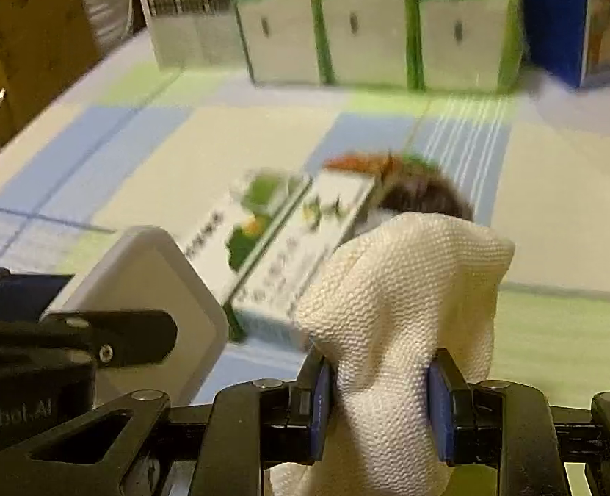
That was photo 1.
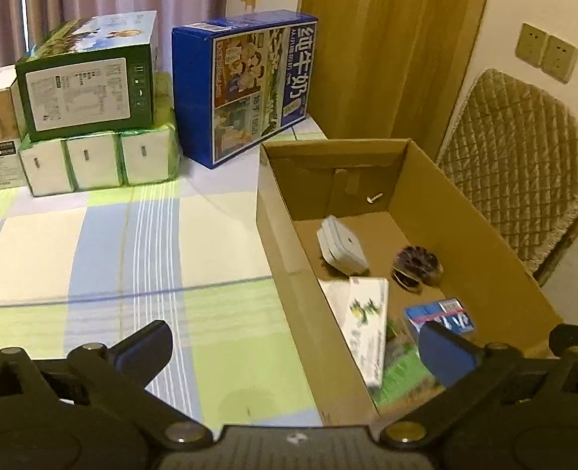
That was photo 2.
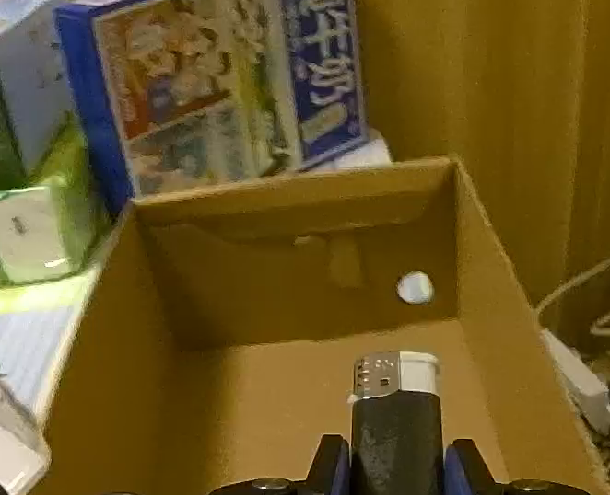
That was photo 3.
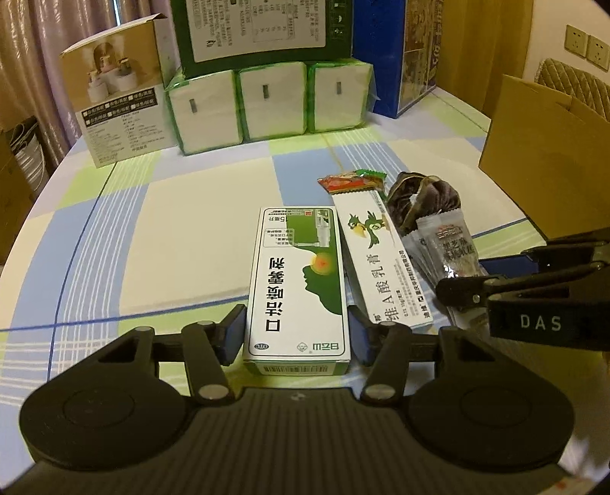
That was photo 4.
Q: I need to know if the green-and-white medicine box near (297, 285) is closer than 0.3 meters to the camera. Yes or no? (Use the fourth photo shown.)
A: Yes.
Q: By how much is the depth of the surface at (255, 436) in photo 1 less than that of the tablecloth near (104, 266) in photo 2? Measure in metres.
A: 0.360 meters.
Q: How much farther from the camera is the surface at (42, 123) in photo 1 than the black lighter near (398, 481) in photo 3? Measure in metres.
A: 0.441 meters.
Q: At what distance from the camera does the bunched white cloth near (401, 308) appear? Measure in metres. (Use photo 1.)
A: 0.134 meters.
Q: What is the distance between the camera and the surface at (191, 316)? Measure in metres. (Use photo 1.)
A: 0.205 meters.
